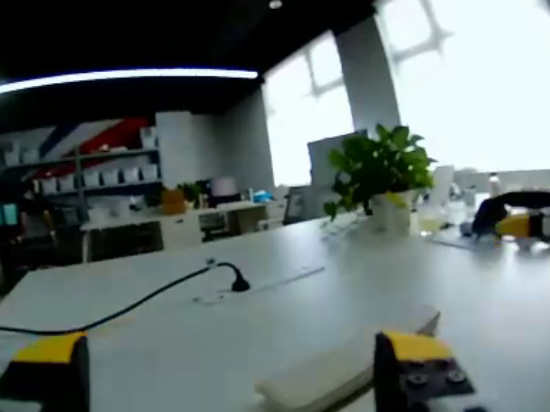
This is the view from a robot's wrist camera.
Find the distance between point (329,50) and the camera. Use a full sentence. Point (329,50) appears at a camera distance of 3.14 m.
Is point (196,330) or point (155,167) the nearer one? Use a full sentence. Comparing point (196,330) and point (155,167), the smaller distance from the camera belongs to point (196,330).
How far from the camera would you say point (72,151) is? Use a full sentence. From the lens, point (72,151) is about 4.02 m away.
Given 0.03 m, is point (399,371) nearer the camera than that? No
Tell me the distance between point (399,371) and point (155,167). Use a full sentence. The straight-line distance between point (399,371) and point (155,167) is 5.05 m.
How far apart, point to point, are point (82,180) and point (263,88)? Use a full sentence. From point (82,180) to point (263,88) it is 3.15 m.
